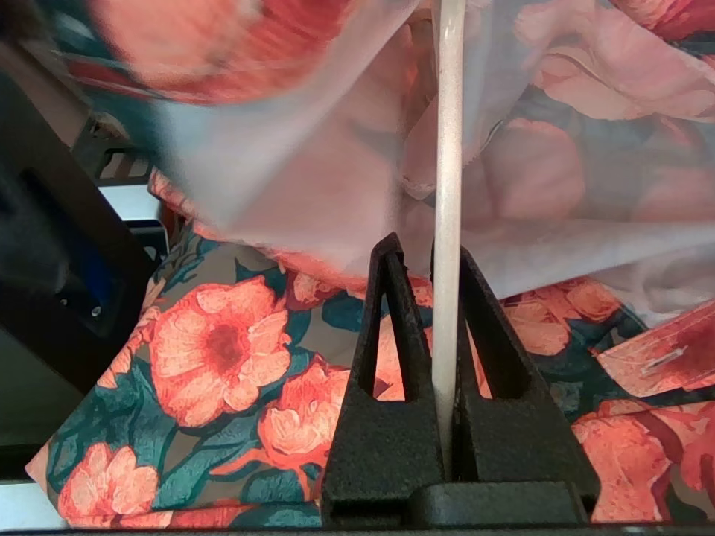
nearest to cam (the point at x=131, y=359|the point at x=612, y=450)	The point at x=612, y=450.
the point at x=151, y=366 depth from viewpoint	32.5cm.
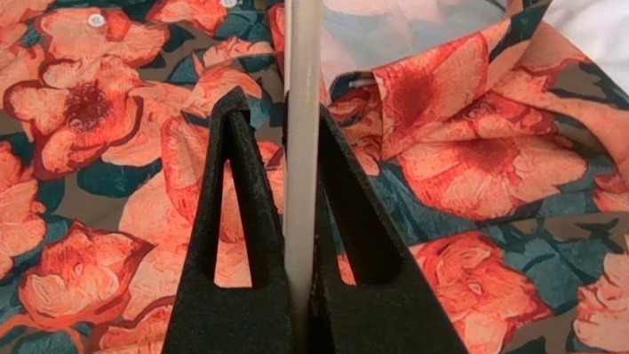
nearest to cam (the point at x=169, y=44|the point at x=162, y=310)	The point at x=162, y=310.
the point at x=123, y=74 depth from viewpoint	39.4cm.
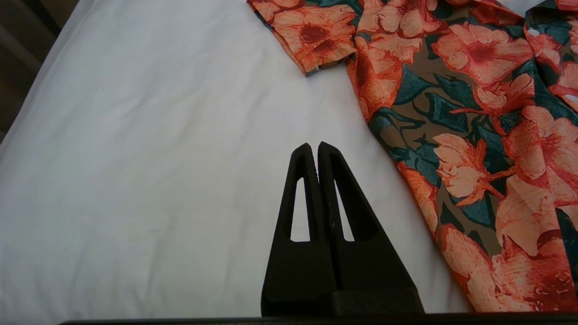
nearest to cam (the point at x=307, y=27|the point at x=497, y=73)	The point at x=497, y=73.
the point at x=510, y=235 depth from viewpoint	23.1cm.
